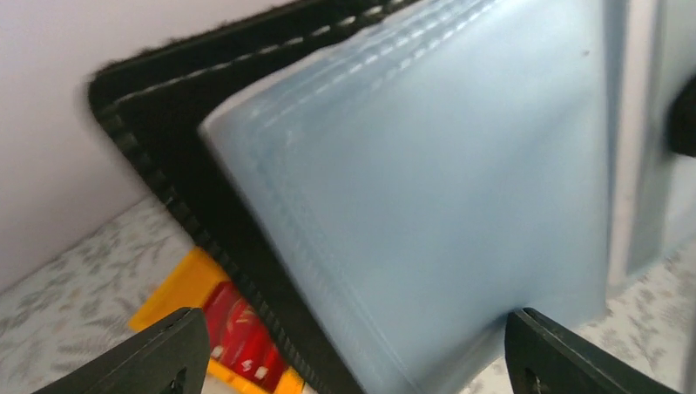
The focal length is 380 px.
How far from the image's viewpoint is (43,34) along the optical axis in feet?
1.235

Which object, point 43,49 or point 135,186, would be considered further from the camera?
point 135,186

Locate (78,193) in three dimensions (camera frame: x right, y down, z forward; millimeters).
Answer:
(-354, -5, 492)

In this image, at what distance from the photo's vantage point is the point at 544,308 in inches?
3.75

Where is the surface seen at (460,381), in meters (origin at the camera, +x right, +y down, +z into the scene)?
(0.028, 0.046, 0.094)

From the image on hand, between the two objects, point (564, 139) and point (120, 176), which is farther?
point (120, 176)

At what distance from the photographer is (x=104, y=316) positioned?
1.503ft

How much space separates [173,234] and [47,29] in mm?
280

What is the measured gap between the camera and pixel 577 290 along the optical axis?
97 millimetres

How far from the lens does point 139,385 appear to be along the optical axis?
0.068 m

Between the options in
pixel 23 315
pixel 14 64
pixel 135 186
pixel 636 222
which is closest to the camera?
pixel 636 222

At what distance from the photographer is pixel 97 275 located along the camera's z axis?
49.2 cm

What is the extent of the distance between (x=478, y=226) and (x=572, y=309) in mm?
48

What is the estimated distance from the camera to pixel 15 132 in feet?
1.315

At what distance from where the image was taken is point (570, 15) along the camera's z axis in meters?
0.064

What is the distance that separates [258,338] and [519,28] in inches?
17.04

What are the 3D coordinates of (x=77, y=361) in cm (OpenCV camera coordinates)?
(-30.6, 18.5, 42.6)

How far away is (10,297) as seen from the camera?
47.1 cm

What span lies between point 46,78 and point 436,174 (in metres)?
0.488

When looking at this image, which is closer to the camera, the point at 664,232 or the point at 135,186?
the point at 664,232

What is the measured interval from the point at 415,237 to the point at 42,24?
47.3 cm

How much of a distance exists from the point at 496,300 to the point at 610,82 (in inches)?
2.02

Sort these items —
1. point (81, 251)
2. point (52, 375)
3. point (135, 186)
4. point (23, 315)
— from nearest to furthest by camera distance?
point (52, 375) < point (23, 315) < point (81, 251) < point (135, 186)
